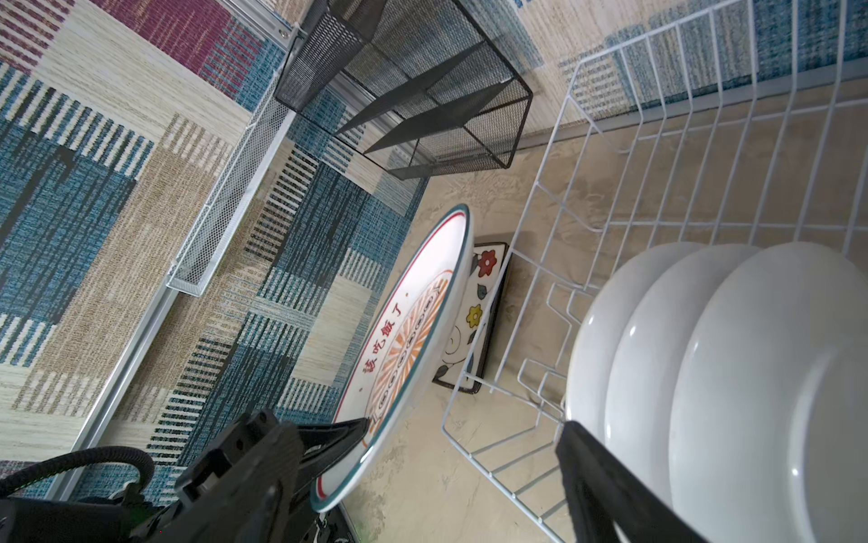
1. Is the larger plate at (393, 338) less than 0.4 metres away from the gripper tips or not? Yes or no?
Yes
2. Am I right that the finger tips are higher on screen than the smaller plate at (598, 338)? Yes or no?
No.
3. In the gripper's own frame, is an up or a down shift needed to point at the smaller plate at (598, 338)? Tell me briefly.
It's down.
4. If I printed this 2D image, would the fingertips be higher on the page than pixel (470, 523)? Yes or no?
Yes.
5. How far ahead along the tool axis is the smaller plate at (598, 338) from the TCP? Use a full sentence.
For the fingertips to be even with the smaller plate at (598, 338), the arm must advance 0.082 metres.
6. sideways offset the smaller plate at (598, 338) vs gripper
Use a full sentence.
The horizontal offset in the image from the tool tip to the smaller plate at (598, 338) is 0.103 metres right.
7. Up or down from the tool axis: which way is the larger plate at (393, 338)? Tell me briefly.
Shift down.
